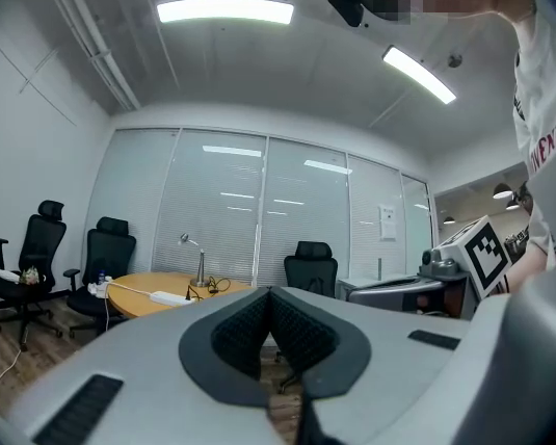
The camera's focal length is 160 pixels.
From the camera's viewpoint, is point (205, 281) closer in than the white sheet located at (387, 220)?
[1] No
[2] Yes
2
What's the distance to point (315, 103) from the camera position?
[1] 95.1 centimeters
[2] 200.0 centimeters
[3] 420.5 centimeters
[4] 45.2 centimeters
2
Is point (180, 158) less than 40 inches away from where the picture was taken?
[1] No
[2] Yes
1
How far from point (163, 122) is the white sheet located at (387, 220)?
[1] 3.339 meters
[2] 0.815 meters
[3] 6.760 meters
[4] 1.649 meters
1
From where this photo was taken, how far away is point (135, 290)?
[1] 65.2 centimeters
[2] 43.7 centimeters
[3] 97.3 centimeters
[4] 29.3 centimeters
1
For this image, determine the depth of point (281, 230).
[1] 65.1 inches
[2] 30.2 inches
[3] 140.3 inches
1
